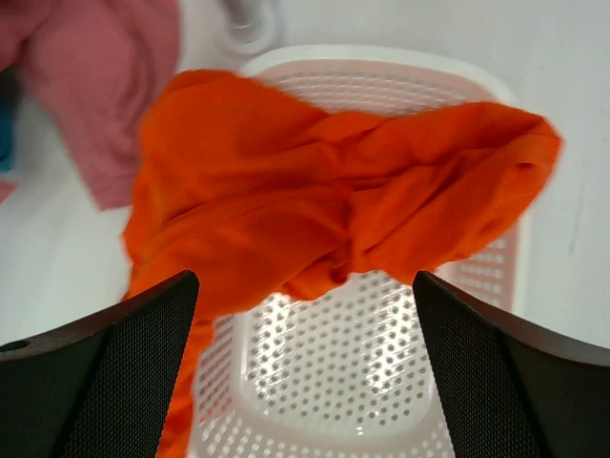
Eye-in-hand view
The spot at pixel column 336, row 274 and the spot at pixel column 193, row 374: which is further from the camera? The spot at pixel column 336, row 274.
I need the actual distance from the spot at pixel column 336, row 274 to the spot at pixel column 491, row 124, not the on-screen one. Don't use digits. Seventeen centimetres.
How far is the spot at pixel column 150, row 334 from me, looking through this camera? Don't use digits. Eleven centimetres.
How long would a straight line from the spot at pixel column 193, row 374 to the spot at pixel column 177, row 91 be? Don't use digits. Twenty centimetres.
